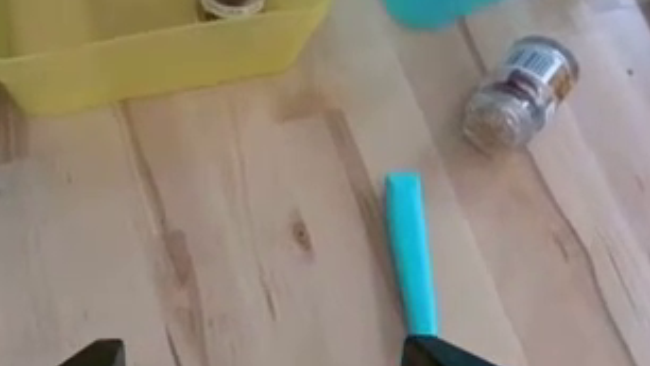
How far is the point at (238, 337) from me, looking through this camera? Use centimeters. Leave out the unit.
34.8
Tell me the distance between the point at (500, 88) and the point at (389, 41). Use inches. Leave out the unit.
3.0
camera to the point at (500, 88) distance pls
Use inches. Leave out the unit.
15.7
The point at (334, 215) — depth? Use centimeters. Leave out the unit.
38.6
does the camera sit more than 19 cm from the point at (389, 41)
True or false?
True.
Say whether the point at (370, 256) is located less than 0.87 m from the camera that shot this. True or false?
True.
